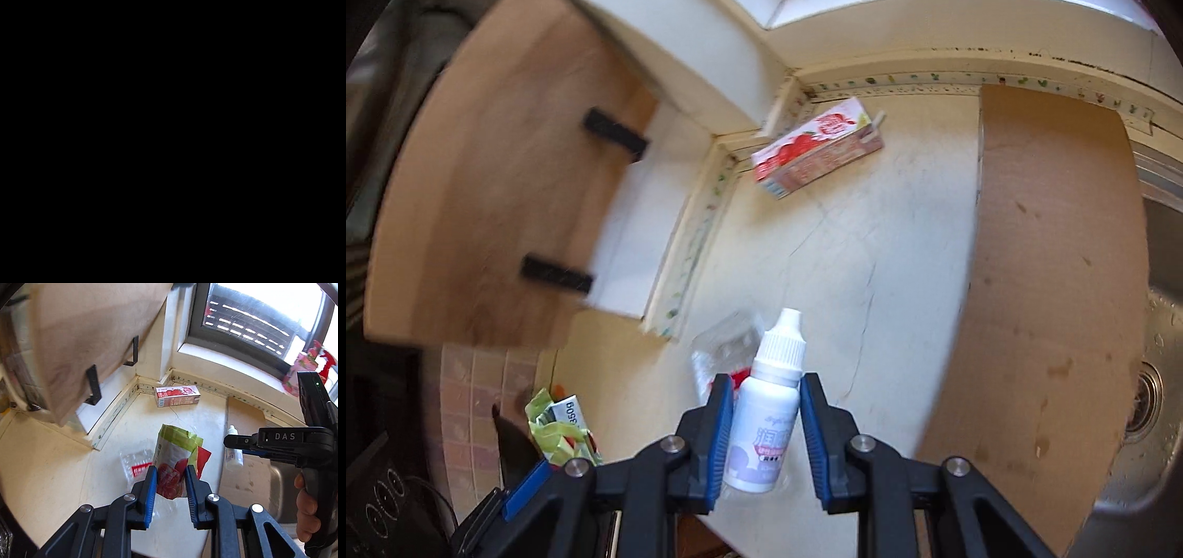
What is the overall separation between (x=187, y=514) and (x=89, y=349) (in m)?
0.34

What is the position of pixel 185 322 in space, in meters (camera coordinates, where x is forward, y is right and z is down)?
(0.448, 0.060, -0.362)

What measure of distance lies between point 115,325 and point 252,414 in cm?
49.7

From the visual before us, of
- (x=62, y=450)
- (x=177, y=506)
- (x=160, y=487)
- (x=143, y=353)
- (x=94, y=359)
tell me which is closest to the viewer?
(x=160, y=487)

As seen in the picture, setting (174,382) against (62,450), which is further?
(174,382)

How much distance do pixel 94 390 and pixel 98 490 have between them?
0.704 feet

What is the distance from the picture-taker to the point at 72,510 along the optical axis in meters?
0.23

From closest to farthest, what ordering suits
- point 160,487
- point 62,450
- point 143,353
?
point 160,487, point 62,450, point 143,353

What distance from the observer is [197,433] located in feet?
1.31

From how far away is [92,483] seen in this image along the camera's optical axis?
281 millimetres

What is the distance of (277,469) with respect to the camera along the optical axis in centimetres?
53.8

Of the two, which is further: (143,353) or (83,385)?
(143,353)

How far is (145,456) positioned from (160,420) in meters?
0.12

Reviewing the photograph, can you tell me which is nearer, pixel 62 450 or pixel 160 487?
pixel 160 487

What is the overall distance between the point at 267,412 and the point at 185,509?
1.599ft

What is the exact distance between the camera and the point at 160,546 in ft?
0.70

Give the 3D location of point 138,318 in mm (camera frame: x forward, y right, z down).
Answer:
(225, -57, -197)

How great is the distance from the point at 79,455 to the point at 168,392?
31.1 cm

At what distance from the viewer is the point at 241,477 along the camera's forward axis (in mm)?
316

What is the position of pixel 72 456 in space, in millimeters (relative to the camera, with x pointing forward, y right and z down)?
(315, -256, 90)

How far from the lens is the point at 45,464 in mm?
286

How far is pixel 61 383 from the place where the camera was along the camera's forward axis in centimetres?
14.2

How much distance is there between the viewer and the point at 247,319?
1.388 feet
